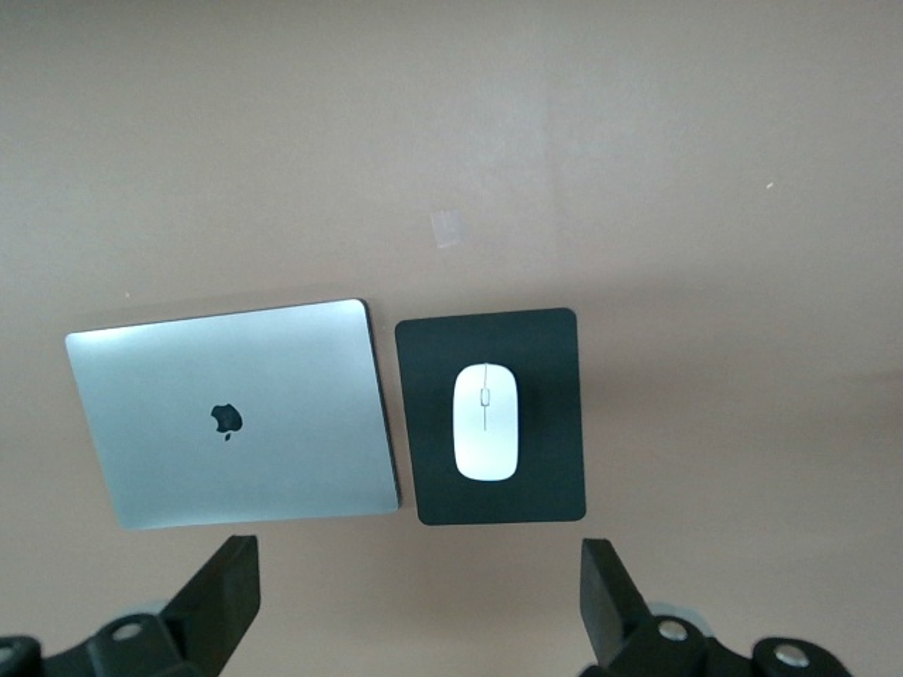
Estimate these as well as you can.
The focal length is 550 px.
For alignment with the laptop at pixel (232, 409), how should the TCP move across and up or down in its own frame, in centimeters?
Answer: 20 cm to the left and 3 cm down
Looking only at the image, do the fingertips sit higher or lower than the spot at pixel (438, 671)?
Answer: higher
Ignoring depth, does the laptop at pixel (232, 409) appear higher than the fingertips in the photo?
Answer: yes
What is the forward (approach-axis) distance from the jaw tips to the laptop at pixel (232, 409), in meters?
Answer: 0.36 m
